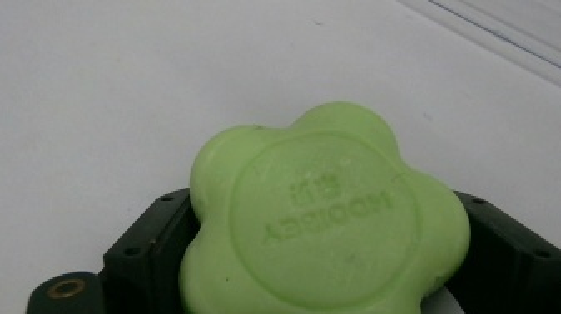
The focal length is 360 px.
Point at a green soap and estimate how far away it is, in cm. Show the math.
Location: (332, 240)
Edge pixels: (190, 186), (441, 286)
Apparent span = sqrt((441 - 190)**2 + (286 - 186)**2) = 270 px
Actual span ~ 5.4 cm
Depth = focal length * actual span / apparent span = 360 * 5.4 / 270 = 7.2 cm
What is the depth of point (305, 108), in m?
0.12
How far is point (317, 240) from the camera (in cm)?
6.6
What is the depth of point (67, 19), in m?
0.14
